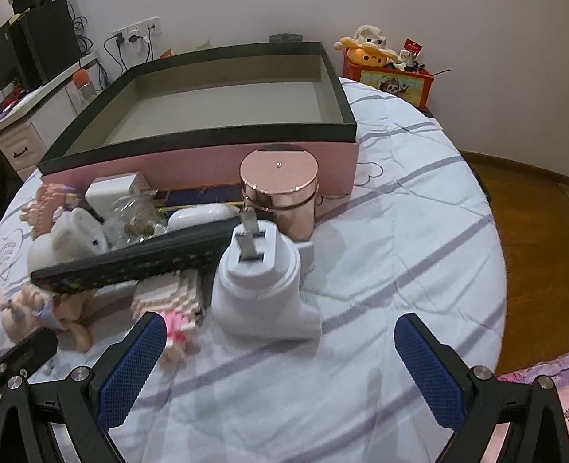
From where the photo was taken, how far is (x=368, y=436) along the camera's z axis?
4.01 inches

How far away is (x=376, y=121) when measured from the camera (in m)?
0.262

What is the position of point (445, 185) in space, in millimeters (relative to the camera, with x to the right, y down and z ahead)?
(139, -41, 204)

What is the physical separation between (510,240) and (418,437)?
4.560 feet

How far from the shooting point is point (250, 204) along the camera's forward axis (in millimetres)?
155

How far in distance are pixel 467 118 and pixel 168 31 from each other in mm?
1511

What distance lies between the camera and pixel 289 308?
0.120 metres

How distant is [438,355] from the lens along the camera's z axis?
7.4 cm

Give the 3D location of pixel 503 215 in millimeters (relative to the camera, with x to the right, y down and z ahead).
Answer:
(1158, -92, 1098)

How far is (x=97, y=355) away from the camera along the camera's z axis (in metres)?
0.128

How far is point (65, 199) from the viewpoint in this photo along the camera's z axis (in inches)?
6.86

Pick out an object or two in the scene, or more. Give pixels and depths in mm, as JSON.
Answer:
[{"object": "red toy box", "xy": [395, 81], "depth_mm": 825}, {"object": "white case", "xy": [200, 216], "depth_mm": 156}, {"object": "black remote", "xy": [138, 263], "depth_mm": 132}, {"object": "rose-gold tin", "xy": [279, 187], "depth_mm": 143}, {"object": "white plug adapter", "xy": [262, 285], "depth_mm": 113}]

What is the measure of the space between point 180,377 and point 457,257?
0.188m

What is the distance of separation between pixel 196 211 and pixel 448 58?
133.8 cm

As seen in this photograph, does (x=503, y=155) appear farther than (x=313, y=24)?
Yes

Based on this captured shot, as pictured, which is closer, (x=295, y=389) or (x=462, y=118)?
(x=295, y=389)

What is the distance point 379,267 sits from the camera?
16.1cm

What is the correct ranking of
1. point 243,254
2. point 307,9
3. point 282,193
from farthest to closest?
point 307,9 → point 282,193 → point 243,254
